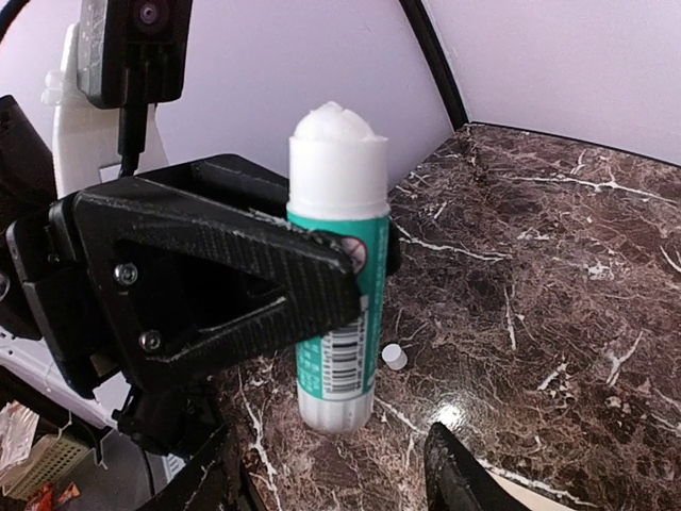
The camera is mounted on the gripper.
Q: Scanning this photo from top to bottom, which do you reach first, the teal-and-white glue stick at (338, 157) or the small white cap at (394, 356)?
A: The teal-and-white glue stick
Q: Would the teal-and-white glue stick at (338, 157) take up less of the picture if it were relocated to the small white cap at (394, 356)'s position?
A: Yes
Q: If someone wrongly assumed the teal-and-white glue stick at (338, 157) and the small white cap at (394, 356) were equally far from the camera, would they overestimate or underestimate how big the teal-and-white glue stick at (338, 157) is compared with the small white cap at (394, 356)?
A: Overestimate
